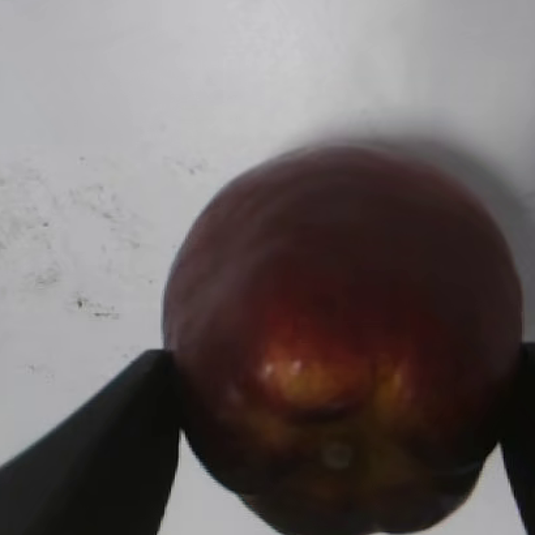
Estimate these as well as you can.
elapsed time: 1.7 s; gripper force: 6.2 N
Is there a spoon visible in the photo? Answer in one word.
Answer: No
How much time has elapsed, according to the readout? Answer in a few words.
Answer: 1.7 s
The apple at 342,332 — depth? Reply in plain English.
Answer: Close to 96 millimetres.
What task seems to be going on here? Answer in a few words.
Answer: Gripping a piece of fruit
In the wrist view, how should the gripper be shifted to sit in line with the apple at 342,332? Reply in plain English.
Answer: I'd say 1 millimetre left and 25 millimetres up.
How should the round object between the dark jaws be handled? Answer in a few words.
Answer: Gently, to avoid bruising it
